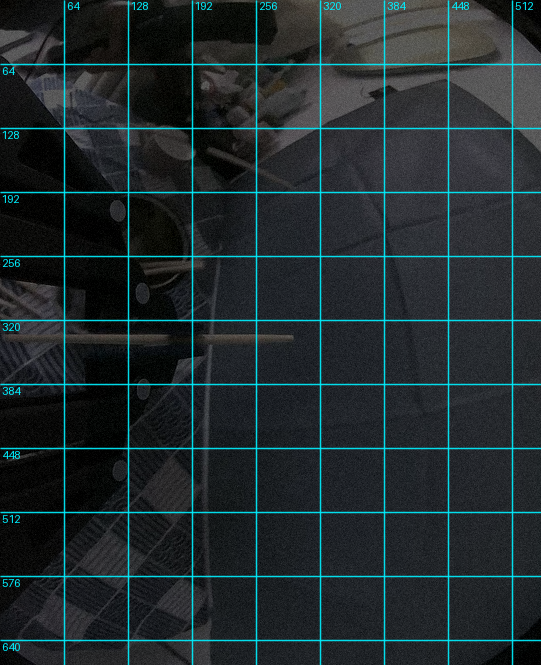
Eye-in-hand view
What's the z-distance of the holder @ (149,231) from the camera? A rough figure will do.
24 centimeters.

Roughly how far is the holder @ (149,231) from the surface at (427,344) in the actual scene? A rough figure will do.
30 centimeters.

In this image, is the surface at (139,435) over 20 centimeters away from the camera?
Yep.

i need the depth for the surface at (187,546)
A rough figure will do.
29 centimeters.

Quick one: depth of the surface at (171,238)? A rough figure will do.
24 centimeters.

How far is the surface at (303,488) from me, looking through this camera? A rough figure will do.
26 centimeters.

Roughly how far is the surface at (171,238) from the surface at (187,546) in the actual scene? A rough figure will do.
42 centimeters.

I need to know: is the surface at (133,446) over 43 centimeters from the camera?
Nope.

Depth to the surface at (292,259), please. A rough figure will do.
37 centimeters.

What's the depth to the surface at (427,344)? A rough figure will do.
22 centimeters.

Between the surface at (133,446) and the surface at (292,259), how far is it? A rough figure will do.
34 centimeters.

